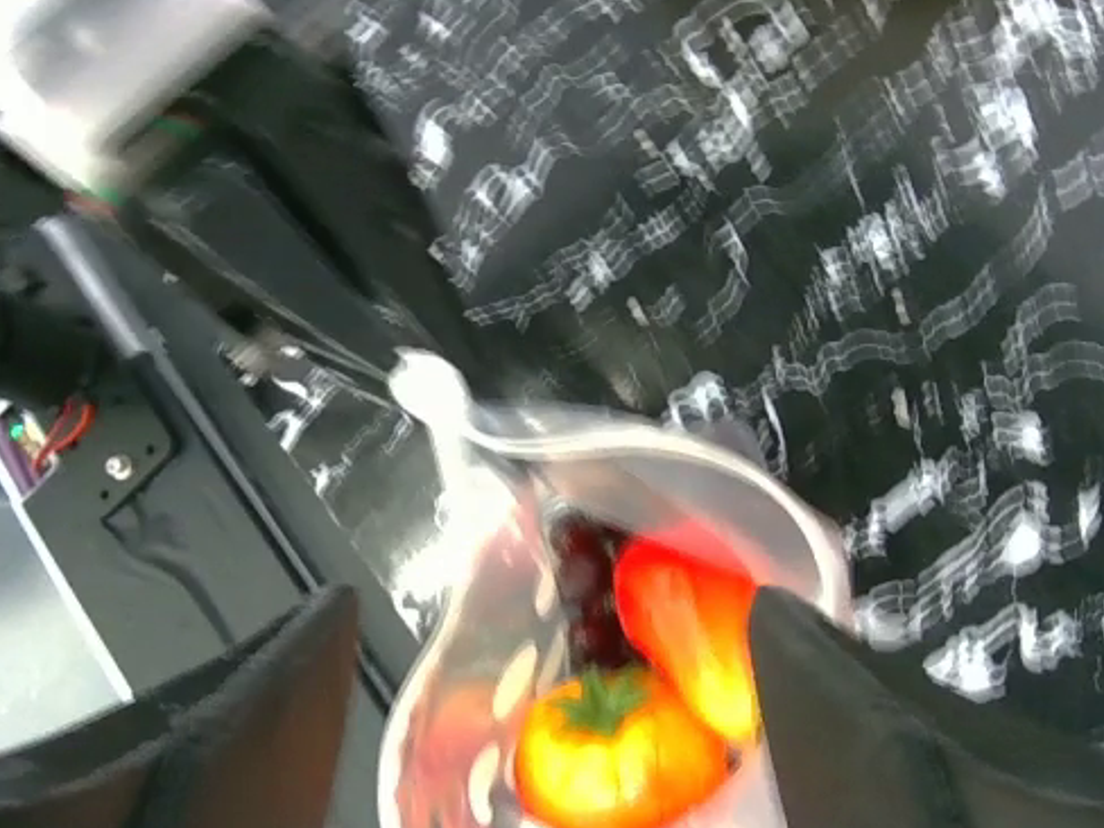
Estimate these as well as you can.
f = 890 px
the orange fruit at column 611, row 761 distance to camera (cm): 31.4
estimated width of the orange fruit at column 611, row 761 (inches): 2.6
